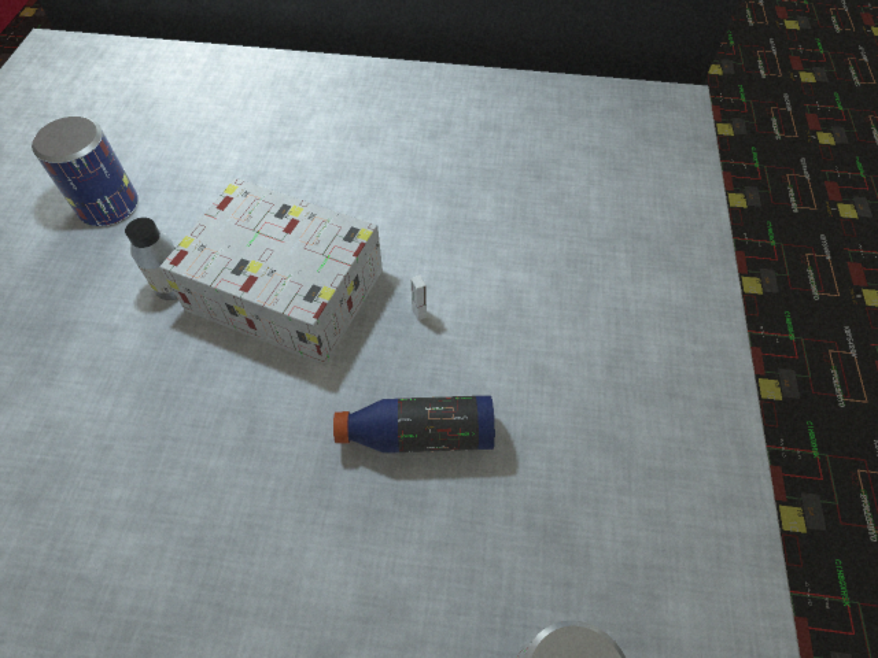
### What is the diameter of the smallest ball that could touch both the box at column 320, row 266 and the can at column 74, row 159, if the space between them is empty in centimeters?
14.3

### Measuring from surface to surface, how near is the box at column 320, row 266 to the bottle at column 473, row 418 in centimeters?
7.0

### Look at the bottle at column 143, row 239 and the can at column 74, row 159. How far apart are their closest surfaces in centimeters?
10.5

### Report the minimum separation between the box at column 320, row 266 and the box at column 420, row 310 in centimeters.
5.5

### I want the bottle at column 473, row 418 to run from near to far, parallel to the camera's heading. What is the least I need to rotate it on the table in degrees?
87

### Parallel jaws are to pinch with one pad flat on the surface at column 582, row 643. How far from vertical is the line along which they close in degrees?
0

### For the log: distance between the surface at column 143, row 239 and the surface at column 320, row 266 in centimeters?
17.9

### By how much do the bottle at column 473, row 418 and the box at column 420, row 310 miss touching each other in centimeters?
10.9

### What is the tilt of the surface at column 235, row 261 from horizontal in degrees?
0

